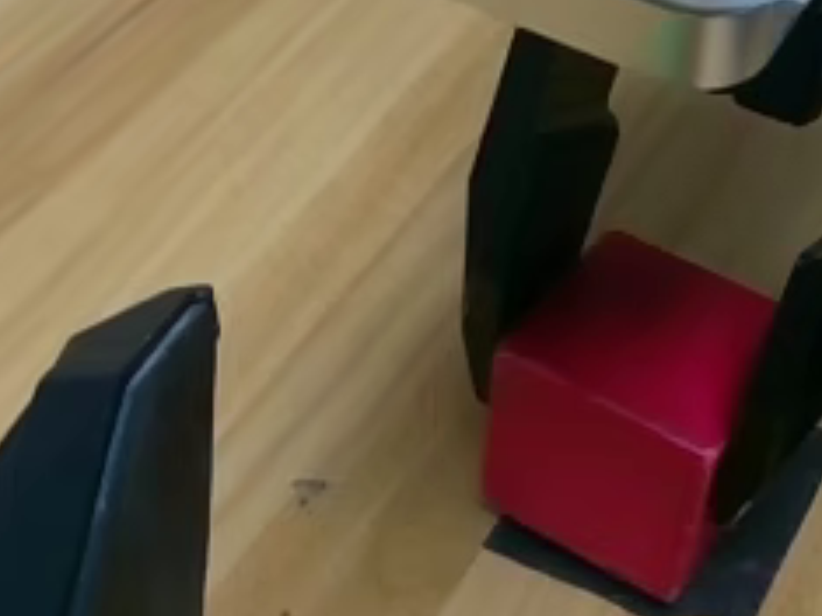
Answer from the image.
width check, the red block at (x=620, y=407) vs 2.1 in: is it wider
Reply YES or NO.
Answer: NO.
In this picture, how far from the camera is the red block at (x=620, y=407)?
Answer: Its depth is about 0.221 m.
